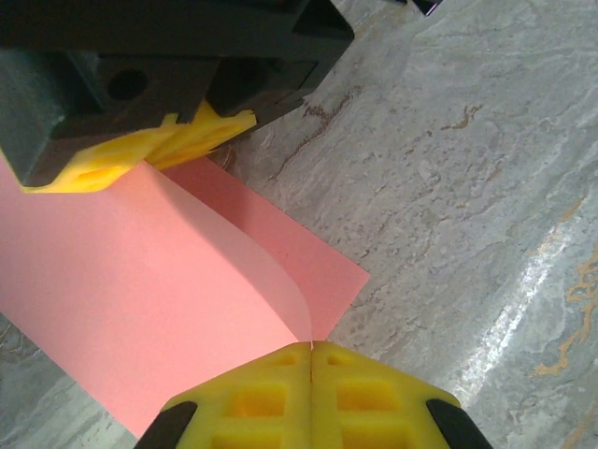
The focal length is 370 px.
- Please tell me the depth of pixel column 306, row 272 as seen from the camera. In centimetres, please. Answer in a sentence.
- The distance from the camera to pixel column 306, row 272 comes out to 13.3 cm.
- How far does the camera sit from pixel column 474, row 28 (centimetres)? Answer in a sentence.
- The camera depth at pixel column 474, row 28 is 13.2 cm.
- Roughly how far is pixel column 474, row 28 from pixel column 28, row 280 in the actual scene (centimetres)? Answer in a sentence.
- Pixel column 28, row 280 lies at a distance from pixel column 474, row 28 of about 19.0 cm.
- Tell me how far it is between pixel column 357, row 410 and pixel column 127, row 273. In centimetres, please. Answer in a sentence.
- Measured point to point, pixel column 357, row 410 and pixel column 127, row 273 are 10.1 cm apart.
